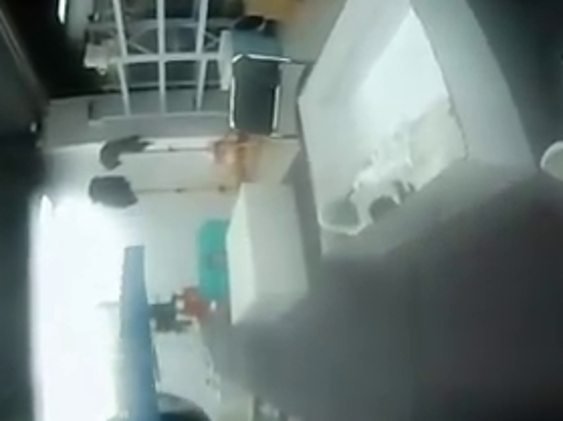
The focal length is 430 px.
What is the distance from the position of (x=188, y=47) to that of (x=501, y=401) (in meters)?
4.218

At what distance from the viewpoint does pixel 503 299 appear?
415 mm

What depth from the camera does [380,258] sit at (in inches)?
27.38

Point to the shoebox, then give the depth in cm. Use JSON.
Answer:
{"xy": [386, 109], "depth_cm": 63.6}

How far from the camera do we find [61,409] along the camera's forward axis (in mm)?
3507

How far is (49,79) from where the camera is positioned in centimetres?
453.2

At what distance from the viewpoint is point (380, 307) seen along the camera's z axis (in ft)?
2.257

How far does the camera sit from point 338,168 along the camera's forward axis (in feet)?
2.247

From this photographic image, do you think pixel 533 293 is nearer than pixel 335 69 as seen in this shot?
Yes

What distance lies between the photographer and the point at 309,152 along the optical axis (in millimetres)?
732

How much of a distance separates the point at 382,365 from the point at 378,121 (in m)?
0.390

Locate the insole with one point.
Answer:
(144,389)

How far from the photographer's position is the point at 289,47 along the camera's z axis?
3.380 metres

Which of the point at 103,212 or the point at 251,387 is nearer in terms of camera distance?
the point at 251,387

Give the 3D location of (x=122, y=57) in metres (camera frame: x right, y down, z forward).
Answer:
(-1.405, -1.511, 3.677)

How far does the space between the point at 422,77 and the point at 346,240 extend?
0.825 feet

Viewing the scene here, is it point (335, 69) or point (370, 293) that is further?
point (370, 293)

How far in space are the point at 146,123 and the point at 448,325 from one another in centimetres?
472.4

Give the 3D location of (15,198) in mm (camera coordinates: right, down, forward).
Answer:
(-2892, -235, 4055)
